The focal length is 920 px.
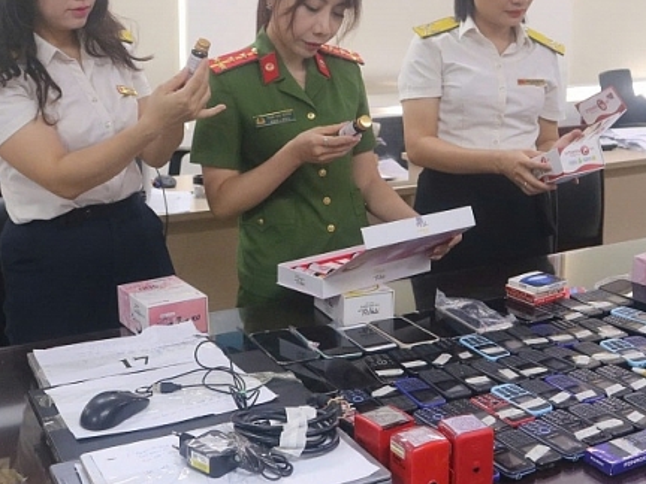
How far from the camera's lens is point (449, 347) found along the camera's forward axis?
1.33m

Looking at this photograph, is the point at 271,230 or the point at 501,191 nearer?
the point at 271,230

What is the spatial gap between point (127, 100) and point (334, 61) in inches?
16.2

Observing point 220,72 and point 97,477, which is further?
point 220,72

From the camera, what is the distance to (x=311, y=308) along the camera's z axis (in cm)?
153

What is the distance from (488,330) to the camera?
139 centimetres

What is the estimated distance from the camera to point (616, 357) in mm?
1282

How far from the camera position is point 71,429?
1.08 metres

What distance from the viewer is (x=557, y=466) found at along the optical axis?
1.01m

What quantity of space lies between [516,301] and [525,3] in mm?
828

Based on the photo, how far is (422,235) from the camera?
140 centimetres

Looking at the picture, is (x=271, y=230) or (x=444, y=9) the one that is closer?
(x=271, y=230)

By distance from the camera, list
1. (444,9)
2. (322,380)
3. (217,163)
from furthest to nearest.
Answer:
(444,9), (217,163), (322,380)

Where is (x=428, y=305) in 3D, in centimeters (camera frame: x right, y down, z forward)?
(18, 11, 153)

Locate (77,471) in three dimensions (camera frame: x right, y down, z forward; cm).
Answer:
(-25, 24, 97)

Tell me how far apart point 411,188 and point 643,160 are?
40.6 inches

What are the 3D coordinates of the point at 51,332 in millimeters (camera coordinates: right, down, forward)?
(-490, 163, 1684)

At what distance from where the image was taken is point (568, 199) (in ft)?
8.21

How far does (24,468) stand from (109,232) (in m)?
0.70

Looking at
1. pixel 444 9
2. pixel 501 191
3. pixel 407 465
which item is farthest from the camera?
pixel 444 9

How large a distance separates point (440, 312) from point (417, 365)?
0.23m

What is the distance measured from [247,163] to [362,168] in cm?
25

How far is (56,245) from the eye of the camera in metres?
1.64
